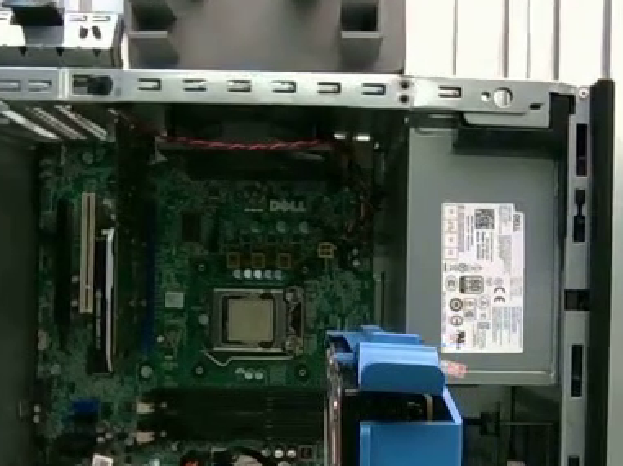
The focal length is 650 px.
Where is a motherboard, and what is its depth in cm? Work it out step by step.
Position in the image: (200, 270)
Endpoints: (38, 306), (373, 311)
Apparent size = sqrt((373 - 38)^2 + (311 - 306)^2) = 335 px
True size: about 24.4 cm
Distance from the camera = focal length * true size / apparent size = 650 * 24.4 / 335 = 47.3 cm
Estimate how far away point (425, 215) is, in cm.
33.5
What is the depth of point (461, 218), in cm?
33.5
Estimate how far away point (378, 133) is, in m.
0.389
